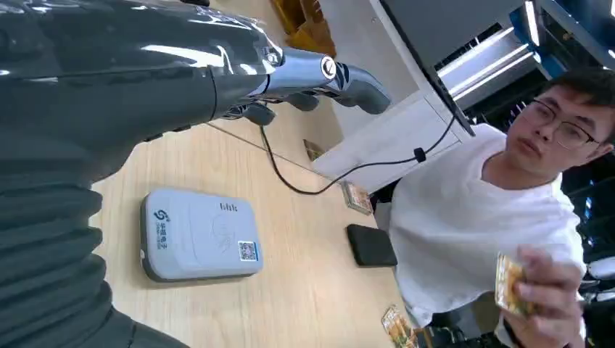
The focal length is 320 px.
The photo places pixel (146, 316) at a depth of 24.1 cm.
